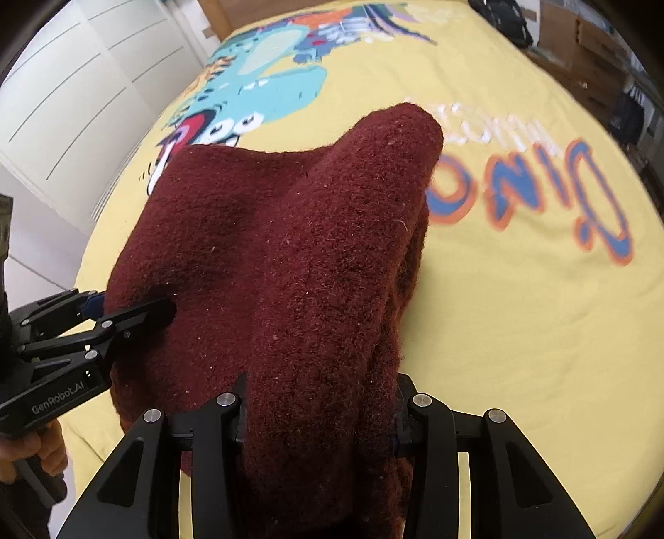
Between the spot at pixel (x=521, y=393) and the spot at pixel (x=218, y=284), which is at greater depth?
the spot at pixel (x=521, y=393)
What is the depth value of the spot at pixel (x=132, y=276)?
0.128 m
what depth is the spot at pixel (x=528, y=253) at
0.197 m
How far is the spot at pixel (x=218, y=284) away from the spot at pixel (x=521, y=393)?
0.244 m
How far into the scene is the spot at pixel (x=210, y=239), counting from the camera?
0.136 m
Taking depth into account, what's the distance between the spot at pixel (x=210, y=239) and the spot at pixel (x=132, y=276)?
0.059 m
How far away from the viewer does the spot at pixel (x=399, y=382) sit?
0.085 m
